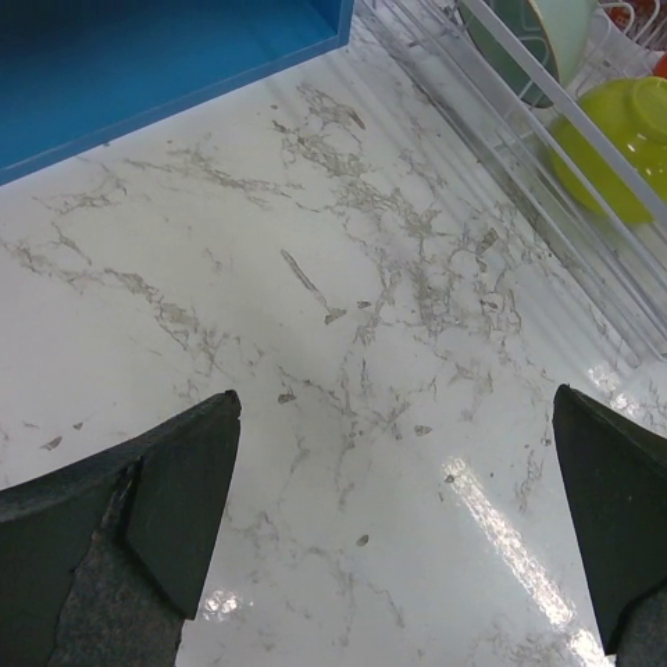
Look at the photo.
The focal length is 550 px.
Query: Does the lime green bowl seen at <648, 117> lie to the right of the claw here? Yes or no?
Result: yes
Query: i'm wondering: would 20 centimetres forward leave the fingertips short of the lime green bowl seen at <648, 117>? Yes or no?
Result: yes
